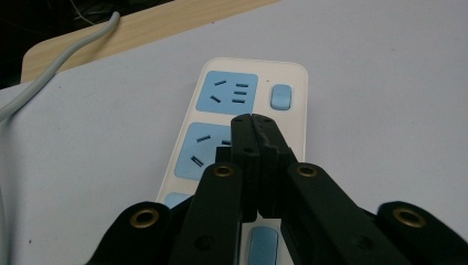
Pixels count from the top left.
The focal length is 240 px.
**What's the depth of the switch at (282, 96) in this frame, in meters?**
0.141

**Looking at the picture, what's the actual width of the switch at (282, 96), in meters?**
0.012

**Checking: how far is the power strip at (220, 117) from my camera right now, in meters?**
0.139

